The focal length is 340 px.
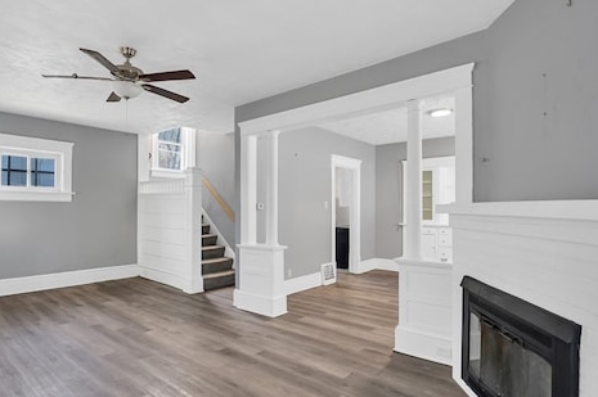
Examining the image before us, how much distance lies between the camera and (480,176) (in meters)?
2.73

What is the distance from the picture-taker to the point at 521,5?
2.35m

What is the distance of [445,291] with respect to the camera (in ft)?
10.0

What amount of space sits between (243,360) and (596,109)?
9.31 ft

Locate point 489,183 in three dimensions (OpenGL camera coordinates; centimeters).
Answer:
(138, 11, -265)

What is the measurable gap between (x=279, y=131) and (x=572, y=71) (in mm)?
2883

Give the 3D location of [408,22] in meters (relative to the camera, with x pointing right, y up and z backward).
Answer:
(0.79, 1.29, -2.64)

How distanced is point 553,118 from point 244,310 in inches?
142

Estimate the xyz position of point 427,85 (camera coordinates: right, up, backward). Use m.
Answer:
(1.07, 0.95, -3.03)

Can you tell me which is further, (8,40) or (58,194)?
(58,194)

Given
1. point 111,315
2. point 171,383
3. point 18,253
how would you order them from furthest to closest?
point 18,253 > point 111,315 > point 171,383

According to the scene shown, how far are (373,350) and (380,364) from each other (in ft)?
0.92

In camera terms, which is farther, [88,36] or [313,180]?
[313,180]

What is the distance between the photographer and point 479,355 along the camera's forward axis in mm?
2339

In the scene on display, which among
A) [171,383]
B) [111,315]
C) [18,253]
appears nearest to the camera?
[171,383]

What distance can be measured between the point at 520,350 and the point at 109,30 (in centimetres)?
341

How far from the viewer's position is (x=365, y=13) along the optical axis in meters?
2.50

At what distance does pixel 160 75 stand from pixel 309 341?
2.71 m

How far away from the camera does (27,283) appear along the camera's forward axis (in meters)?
4.86

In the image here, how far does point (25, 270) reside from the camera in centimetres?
485

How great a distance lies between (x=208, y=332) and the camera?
349 centimetres

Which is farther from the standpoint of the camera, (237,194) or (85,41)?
(237,194)

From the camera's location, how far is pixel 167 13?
7.84 ft
